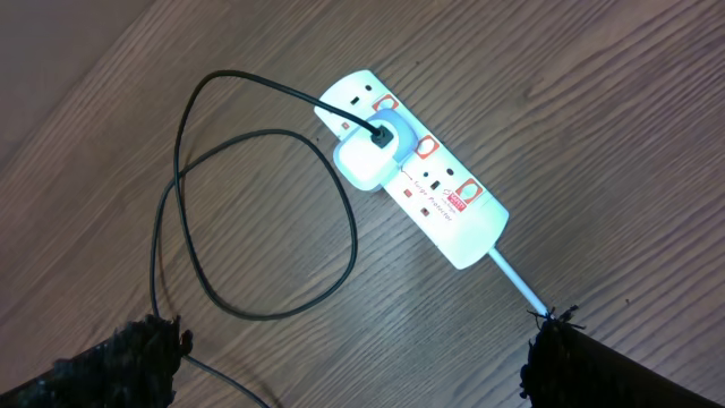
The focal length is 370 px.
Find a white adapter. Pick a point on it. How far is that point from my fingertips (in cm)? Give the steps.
Where the fingertips would meet: at (358, 337), depth ~ 9.5 cm
White adapter: at (403, 162), depth ~ 31.4 cm
Ahead = object depth - fingertip depth = 31.4 - 9.5 = 21.9 cm
Right of the fingertips ~ 3.8 cm
Down from the fingertips ~ -6.9 cm
Straight-line distance = sqrt(ahead**2 + right**2 + down**2) = sqrt(21.9**2 + 3.8**2 + (-6.9)**2) = 23.3 cm
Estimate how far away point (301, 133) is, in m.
0.383
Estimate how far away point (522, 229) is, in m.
0.328
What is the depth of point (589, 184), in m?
0.318
